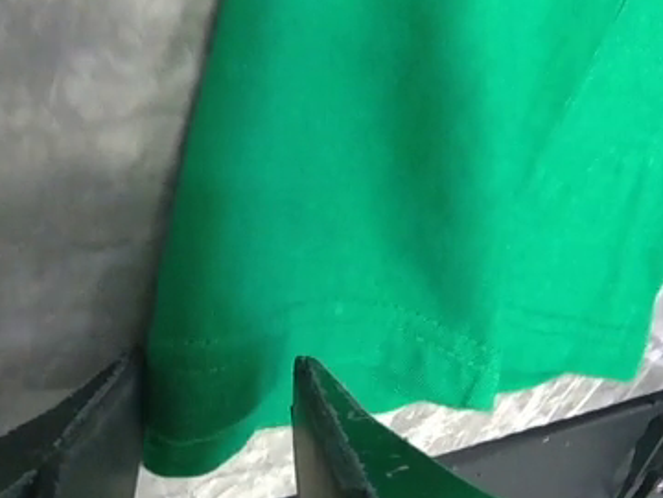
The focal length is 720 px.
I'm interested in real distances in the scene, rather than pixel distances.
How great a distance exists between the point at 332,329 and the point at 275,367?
0.017m

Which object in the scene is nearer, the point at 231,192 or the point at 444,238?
the point at 231,192

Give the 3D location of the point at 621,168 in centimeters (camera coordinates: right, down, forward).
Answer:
(8.7, -2.4, 23.0)

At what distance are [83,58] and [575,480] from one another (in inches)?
13.30

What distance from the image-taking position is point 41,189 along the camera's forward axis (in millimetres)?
116

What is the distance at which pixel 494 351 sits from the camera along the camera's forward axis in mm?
191

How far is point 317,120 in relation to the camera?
0.139m

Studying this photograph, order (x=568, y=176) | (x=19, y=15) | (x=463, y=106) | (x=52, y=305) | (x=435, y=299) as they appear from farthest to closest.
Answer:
(x=568, y=176)
(x=435, y=299)
(x=463, y=106)
(x=52, y=305)
(x=19, y=15)

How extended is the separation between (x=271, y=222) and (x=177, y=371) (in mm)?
35

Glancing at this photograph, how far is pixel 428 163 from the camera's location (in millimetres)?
156

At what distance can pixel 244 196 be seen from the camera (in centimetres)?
13.5

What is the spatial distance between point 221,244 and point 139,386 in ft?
0.103

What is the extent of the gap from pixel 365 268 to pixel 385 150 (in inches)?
1.10

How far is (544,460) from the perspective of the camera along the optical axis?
0.329m

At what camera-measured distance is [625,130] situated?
0.725ft

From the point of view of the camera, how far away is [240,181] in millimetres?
133

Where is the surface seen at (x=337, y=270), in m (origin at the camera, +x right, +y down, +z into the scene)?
(0.001, 0.005, 0.160)

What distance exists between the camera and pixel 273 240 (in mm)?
145

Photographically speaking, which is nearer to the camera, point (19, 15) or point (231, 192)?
point (19, 15)

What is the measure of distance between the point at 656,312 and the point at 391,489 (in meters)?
0.286

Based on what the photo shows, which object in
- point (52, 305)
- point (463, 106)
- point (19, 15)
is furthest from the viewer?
point (463, 106)

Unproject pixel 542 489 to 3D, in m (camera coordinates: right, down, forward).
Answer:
(0.098, 0.113, 0.345)

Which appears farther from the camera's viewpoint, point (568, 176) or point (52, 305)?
point (568, 176)
